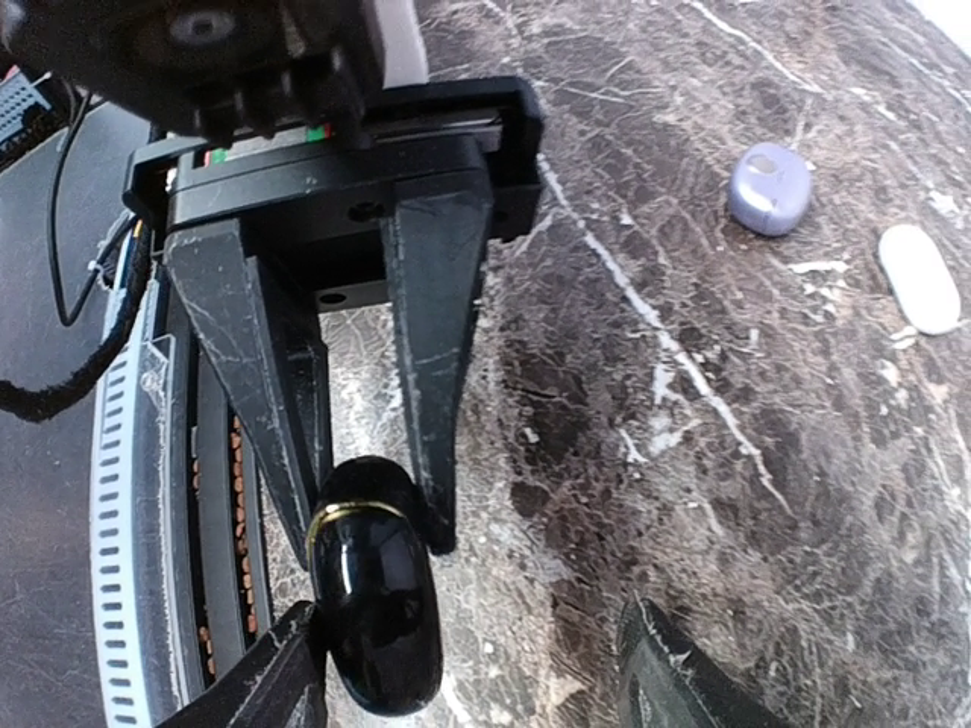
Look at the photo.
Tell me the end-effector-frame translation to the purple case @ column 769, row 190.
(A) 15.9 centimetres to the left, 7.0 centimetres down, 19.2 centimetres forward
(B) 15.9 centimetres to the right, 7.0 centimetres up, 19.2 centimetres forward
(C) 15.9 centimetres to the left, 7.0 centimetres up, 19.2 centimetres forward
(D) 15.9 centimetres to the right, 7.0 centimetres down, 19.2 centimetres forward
B
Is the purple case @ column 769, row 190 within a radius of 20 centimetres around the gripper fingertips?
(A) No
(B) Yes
A
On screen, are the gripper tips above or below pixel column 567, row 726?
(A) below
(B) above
B
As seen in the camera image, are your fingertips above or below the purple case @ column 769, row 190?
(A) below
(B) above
A
